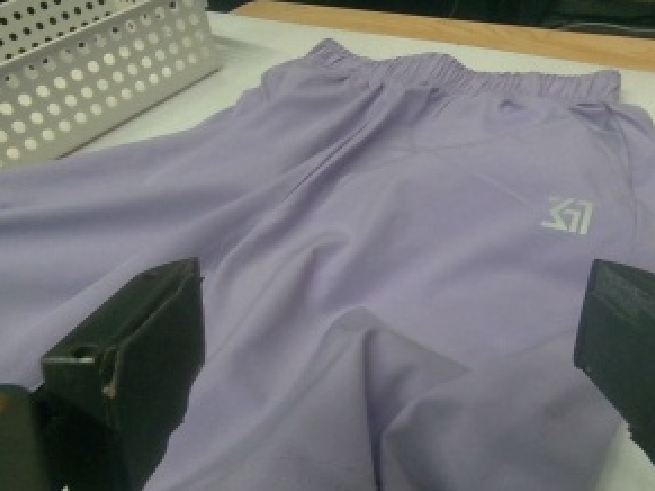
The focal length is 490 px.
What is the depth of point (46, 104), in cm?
38.7
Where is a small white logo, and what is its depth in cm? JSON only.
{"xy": [572, 210], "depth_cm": 26.4}
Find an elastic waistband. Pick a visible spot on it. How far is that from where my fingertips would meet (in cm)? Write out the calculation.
Where the fingertips would meet: pixel (379, 288), depth ≈ 11.2 cm
Elastic waistband: pixel (433, 68), depth ≈ 37.9 cm
Ahead = object depth − fingertip depth = 37.9 − 11.2 = 26.7 cm
Right of the fingertips ≈ 6.3 cm
Down from the fingertips ≈ -15.5 cm
Total distance = √(ahead² + right² + down²) = √(26.7² + 6.3² + (-15.5)²) = 31.5 cm
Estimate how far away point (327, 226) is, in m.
0.292
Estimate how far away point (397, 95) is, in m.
0.365
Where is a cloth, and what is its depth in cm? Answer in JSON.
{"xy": [397, 201], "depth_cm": 29.3}
